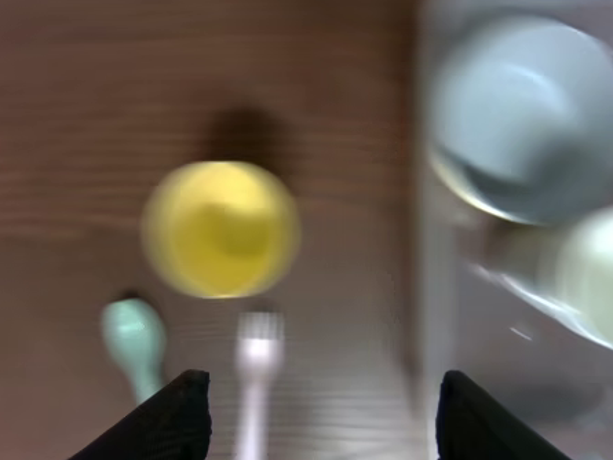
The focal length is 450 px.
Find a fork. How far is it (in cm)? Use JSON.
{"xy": [259, 338], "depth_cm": 34.1}
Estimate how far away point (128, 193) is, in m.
0.338
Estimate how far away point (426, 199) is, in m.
0.336
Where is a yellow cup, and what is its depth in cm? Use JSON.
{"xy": [219, 223], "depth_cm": 26.9}
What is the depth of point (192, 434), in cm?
9.0
